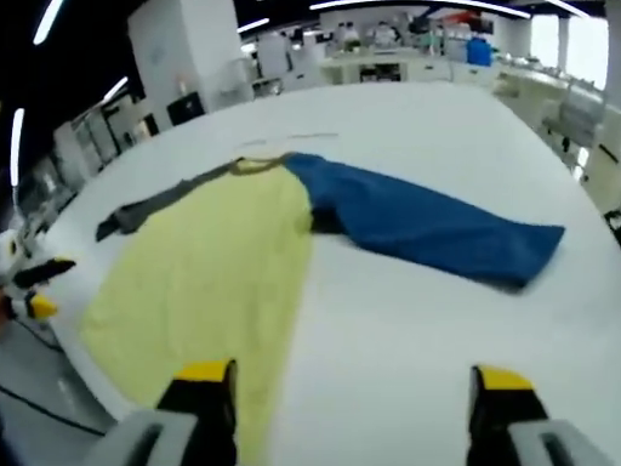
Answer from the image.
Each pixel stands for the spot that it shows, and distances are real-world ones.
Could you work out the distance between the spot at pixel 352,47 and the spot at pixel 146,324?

5.36 metres

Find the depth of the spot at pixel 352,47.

3.98 metres

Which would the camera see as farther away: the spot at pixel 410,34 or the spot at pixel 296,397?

the spot at pixel 410,34

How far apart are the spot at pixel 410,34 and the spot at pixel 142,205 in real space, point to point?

5.44 metres

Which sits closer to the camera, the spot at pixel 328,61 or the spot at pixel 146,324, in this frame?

the spot at pixel 146,324

